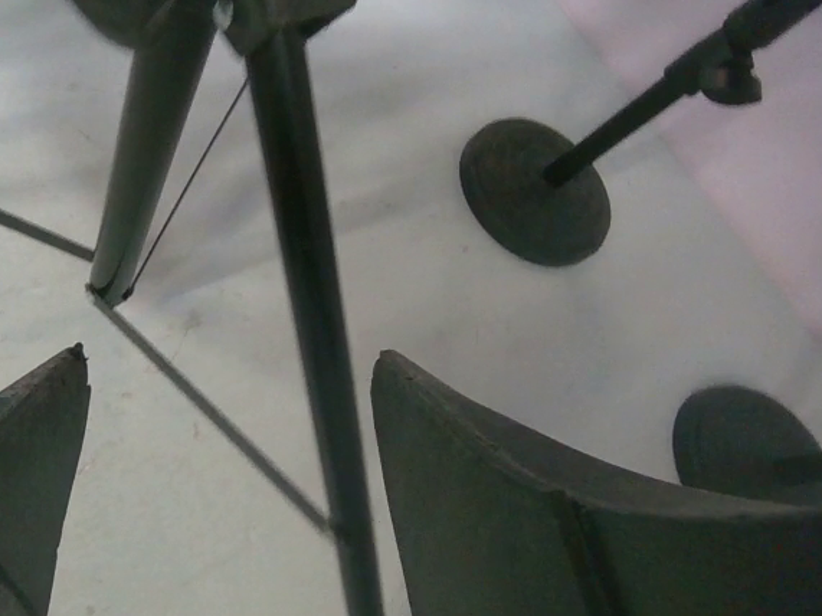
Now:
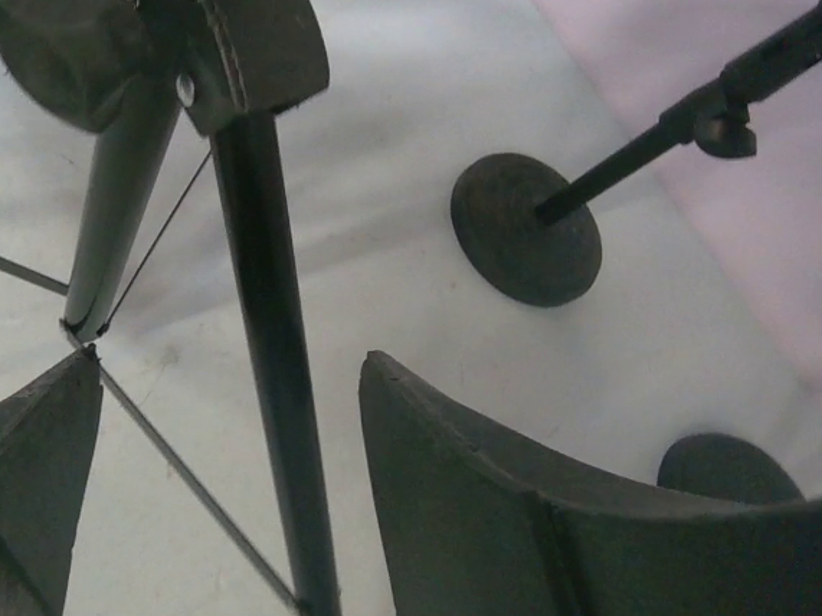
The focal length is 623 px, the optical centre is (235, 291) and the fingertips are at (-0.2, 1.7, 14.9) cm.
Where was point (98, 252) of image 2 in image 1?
[125, 212]
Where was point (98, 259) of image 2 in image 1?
[125, 219]
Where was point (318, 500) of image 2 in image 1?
[353, 441]
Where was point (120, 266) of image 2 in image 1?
[144, 229]
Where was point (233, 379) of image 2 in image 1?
[257, 341]
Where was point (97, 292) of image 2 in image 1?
[123, 253]
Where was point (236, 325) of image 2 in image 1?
[260, 286]
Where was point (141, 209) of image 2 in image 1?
[167, 162]
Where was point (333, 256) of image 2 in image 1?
[347, 223]
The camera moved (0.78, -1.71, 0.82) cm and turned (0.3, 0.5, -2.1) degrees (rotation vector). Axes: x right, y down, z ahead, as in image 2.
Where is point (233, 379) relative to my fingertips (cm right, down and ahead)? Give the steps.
In image 1: (257, 341)
Lens distortion: small
With the camera's turn undone = (257, 341) rotated by (-0.3, -0.5, 2.1) degrees = (250, 345)
Disparity in y = 345 − 379 = -34 px
Pixels from centre = 345 − 291 = 54 px
Depth = (focal length × move down − pixels from centre × move ahead) ÷ disparity = (623 × (-1.71) − 54 × 0.82) ÷ (-34) = (-1065.33 − 44.28) ÷ (-34) = -1109.61 ÷ (-34) = 32.6 cm
Right of the camera = (x − centre x) × depth ÷ focal length = (233 − 235) × 32.6 ÷ 623 = -0.1 cm
Down from the camera = (y − centre y) × depth ÷ focal length = (379 − 291) × 32.6 ÷ 623 = 4.6 cm
Offset = (right, down, depth) − fingertips = (-0.1, 4.6, 32.6) − (-0.2, 1.7, 14.9) = (0.1, 2.9, 17.7) cm
Between the fingers? no
